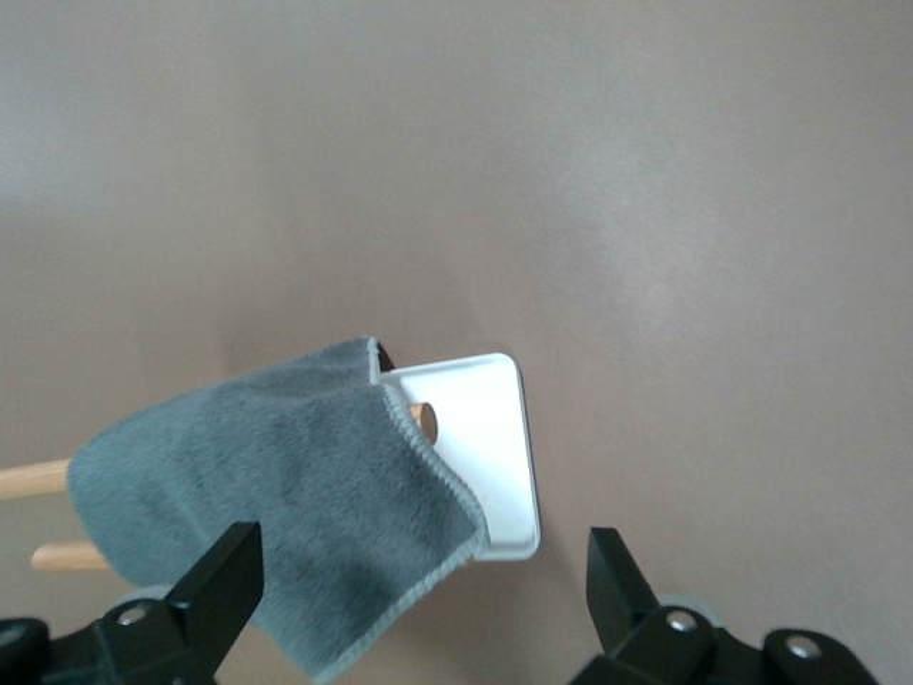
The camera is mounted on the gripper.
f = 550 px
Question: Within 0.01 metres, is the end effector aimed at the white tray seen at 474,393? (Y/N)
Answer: N

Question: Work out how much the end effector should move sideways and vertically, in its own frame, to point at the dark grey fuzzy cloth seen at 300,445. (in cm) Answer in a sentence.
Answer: To line the gripper up with the dark grey fuzzy cloth seen at 300,445 in its own frame, it should move 4.5 centimetres left and 2.6 centimetres up.

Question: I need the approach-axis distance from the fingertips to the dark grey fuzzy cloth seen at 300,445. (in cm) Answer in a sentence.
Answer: The forward offset of the dark grey fuzzy cloth seen at 300,445 from the gripper's fingertips along the tool axis is 2.8 centimetres.

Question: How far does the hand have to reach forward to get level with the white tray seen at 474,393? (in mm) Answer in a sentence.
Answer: The gripper's remaining advance to be level with the white tray seen at 474,393 is 141 millimetres.

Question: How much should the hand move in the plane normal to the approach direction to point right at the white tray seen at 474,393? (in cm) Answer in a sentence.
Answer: To center the white tray seen at 474,393 on the tool axis, the gripper moves 1.7 centimetres right and 2.6 centimetres up.

